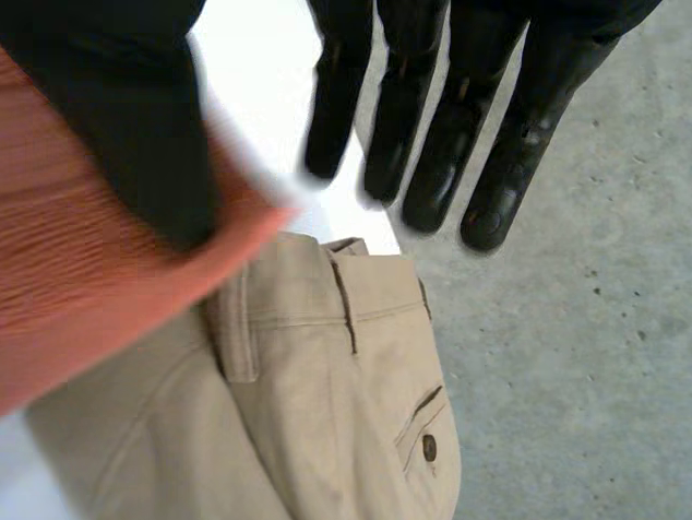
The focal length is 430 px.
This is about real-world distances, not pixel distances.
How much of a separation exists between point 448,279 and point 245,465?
1.451 feet

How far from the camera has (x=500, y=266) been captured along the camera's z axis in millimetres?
528

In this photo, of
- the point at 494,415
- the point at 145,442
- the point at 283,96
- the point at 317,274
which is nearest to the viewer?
the point at 145,442

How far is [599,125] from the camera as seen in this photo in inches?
17.35

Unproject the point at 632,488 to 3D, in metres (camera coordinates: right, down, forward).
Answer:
(0.384, 0.307, 0.577)

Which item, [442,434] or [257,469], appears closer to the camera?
[257,469]

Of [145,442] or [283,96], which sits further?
[283,96]

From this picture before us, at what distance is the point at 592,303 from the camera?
0.508 meters

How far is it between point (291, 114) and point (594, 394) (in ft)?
1.646

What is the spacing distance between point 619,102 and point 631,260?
6.78 inches

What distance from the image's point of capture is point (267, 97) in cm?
34.2

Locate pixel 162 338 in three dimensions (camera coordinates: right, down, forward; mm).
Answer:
(-71, 30, 166)

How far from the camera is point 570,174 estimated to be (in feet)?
1.529

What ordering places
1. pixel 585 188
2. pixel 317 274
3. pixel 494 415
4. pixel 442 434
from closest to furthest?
pixel 317 274
pixel 442 434
pixel 585 188
pixel 494 415

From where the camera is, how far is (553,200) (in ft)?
1.579

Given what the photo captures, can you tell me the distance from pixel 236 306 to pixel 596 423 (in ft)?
1.892

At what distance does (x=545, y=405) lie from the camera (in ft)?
1.890

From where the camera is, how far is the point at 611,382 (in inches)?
21.06

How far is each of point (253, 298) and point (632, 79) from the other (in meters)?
0.449

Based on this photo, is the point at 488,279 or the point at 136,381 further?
the point at 488,279

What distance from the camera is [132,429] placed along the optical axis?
0.136m

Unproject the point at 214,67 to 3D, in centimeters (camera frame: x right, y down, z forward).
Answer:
(-8.8, -13.0, 28.6)

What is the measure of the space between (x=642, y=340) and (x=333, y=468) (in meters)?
0.488
